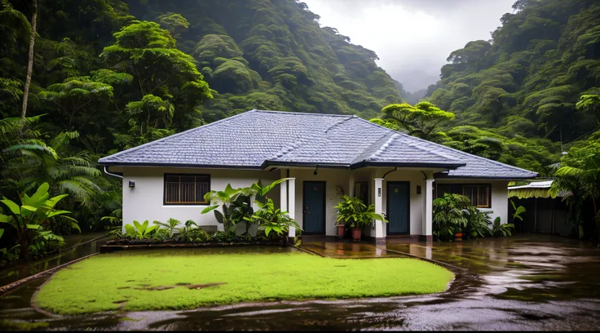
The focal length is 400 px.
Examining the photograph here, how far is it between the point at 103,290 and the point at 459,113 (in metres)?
36.2

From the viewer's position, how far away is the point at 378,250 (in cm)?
1122

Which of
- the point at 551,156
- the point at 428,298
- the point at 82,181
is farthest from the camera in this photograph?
the point at 551,156

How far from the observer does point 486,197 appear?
53.1 feet

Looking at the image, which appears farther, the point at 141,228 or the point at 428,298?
the point at 141,228

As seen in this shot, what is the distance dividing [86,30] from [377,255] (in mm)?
28120

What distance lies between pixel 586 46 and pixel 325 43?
2849 cm

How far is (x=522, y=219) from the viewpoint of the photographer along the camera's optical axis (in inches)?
725

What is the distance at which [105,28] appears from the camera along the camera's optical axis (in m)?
29.2

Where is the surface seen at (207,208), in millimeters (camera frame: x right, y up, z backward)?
(-2881, -1307, -12391)

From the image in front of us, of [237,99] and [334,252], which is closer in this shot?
[334,252]

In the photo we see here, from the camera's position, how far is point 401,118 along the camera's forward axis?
28.7 m

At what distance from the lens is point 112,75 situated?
23.1 metres

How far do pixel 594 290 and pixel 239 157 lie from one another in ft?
34.9

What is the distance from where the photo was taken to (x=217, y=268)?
8.58 m

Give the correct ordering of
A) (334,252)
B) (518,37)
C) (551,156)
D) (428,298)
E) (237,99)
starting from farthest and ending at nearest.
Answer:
1. (518,37)
2. (237,99)
3. (551,156)
4. (334,252)
5. (428,298)

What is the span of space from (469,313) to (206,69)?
3196cm

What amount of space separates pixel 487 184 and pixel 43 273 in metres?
15.2

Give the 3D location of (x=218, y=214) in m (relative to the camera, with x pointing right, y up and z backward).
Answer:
(-2.65, -1.54, -12.85)

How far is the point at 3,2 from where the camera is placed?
586 inches

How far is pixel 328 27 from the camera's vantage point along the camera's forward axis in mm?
56250

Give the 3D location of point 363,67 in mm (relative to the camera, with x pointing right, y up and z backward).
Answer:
(7968, 12492, -50188)

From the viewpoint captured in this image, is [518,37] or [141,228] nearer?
[141,228]
